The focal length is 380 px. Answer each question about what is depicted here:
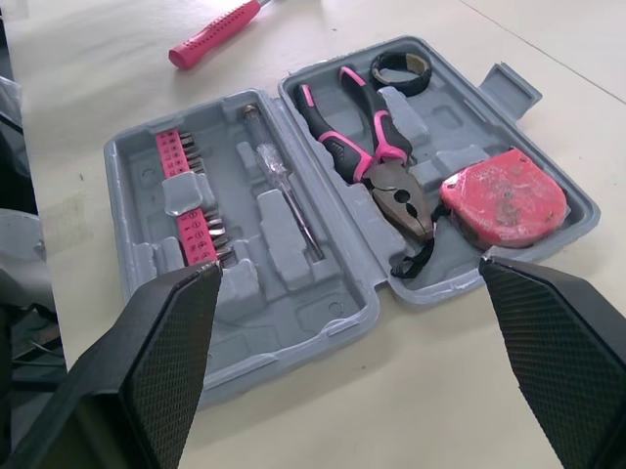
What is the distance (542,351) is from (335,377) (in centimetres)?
13.2

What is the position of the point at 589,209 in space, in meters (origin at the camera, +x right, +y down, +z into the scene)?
(0.146, -0.016, 0.205)

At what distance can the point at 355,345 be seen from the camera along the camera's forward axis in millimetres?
202

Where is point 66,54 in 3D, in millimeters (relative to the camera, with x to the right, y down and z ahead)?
(-247, -183, 377)

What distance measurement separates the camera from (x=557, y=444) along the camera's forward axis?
0.240 feet

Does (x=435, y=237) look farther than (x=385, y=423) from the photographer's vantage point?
Yes

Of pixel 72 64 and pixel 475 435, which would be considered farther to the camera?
pixel 72 64

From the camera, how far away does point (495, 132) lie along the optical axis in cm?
24.9

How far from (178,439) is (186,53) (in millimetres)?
342

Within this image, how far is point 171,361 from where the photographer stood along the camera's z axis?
0.07 meters

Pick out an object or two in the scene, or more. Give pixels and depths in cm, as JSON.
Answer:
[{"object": "pink bit rack", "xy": [197, 237], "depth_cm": 22.2}, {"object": "thin tester screwdriver", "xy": [285, 190], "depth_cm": 23.8}]

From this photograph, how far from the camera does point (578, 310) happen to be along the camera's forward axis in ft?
0.22

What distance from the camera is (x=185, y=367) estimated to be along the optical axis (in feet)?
0.25

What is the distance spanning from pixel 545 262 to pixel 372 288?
0.10 m

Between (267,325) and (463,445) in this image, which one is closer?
(463,445)

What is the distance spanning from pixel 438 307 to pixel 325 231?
0.244 feet

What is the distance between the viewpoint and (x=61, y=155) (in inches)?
11.80

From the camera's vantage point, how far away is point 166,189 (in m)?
0.24
